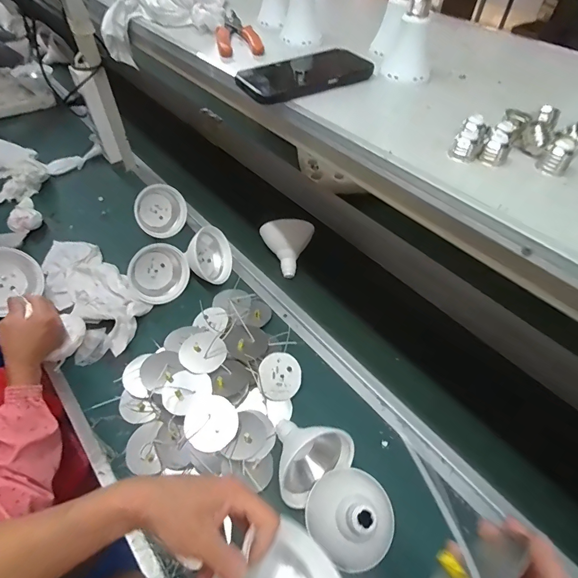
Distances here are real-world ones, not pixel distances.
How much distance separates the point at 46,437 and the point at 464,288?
2.394ft

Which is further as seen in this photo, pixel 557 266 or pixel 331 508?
pixel 331 508

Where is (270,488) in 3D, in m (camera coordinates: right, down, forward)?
(-0.026, 0.282, 0.521)

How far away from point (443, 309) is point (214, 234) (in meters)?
0.473

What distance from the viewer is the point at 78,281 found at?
2.449ft

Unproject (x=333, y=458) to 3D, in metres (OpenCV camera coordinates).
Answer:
(0.064, 0.245, 0.535)

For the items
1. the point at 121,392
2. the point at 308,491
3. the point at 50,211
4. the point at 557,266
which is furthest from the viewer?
the point at 50,211

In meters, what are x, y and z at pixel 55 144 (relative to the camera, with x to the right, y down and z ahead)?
(-0.720, -0.445, 1.135)

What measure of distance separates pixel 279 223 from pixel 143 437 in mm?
453

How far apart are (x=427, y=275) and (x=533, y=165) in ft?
1.191

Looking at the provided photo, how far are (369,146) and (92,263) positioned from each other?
65.2 cm

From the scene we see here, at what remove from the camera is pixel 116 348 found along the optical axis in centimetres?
66.3

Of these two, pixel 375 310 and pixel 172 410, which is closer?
pixel 172 410

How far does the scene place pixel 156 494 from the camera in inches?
10.93

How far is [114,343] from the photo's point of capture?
667 millimetres

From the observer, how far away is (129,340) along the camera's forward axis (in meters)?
0.673

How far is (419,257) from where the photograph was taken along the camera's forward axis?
73.5 cm

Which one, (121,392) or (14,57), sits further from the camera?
(14,57)

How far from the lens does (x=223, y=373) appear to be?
59.5cm

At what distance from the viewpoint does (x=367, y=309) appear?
0.709 metres

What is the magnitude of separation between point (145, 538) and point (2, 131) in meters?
1.295

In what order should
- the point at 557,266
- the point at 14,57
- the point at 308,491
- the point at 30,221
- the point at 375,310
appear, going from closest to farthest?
the point at 557,266 < the point at 308,491 < the point at 375,310 < the point at 30,221 < the point at 14,57

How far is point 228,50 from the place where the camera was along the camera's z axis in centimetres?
51.7
